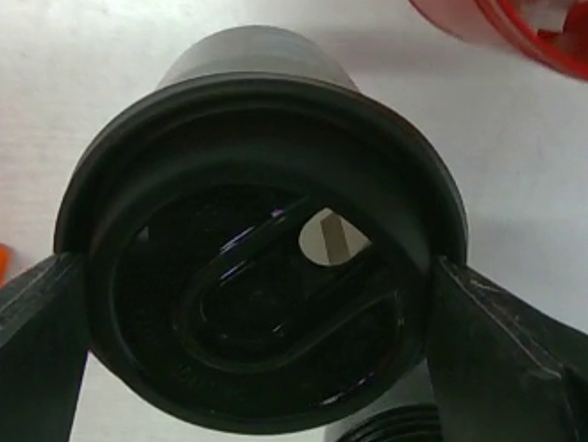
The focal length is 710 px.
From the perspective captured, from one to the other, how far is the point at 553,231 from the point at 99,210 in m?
0.266

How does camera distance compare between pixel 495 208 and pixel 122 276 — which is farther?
pixel 495 208

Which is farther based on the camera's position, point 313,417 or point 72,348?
point 313,417

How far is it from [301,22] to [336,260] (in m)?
0.193

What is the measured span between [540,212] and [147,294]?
24.9 cm

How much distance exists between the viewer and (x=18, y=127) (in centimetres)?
33.0

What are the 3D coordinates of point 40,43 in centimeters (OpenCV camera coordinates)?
(-11.9, -8.3, 31.7)

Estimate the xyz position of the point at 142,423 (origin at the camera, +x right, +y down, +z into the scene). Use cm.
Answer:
(-8.1, 10.6, 38.3)

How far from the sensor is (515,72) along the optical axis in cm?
32.2

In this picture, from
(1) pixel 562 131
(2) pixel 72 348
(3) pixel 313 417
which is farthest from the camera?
(1) pixel 562 131

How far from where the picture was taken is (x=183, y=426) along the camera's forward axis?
38.4 centimetres

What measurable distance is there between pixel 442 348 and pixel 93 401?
298mm

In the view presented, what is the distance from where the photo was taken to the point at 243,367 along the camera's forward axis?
6.02 inches

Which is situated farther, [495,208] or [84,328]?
[495,208]

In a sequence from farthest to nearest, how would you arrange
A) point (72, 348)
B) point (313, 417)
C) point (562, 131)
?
point (562, 131)
point (313, 417)
point (72, 348)

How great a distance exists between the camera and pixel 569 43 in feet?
0.951

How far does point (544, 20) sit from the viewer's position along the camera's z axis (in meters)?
0.288

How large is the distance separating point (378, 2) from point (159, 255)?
21.1cm

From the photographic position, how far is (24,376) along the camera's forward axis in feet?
0.315

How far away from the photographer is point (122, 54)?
0.319m

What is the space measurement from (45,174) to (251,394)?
0.725ft

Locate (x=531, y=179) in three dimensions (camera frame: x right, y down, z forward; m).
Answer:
(0.112, -0.020, 0.339)

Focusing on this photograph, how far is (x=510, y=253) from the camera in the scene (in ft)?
1.152
